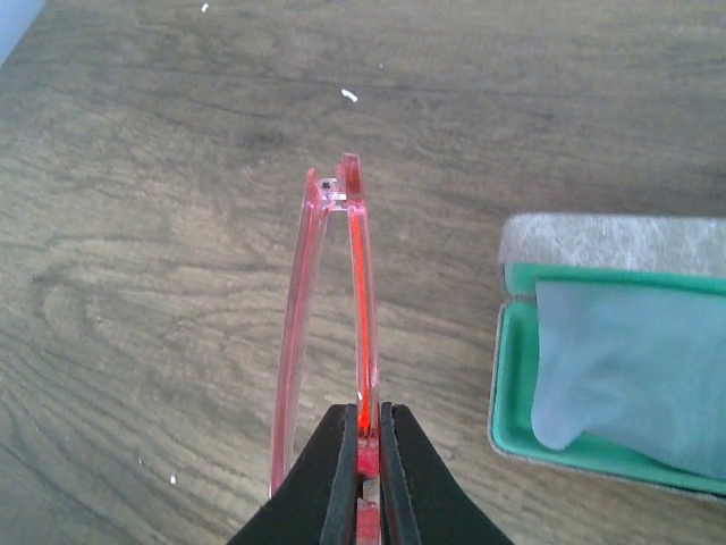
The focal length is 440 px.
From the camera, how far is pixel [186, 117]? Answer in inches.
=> 13 inches.
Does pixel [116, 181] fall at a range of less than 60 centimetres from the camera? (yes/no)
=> Yes.
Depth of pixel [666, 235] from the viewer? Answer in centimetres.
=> 12 centimetres.
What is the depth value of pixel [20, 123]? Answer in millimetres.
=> 387 millimetres.
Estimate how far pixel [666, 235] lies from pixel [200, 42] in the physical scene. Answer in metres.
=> 0.36 metres.
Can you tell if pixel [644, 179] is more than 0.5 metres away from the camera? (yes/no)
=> No.
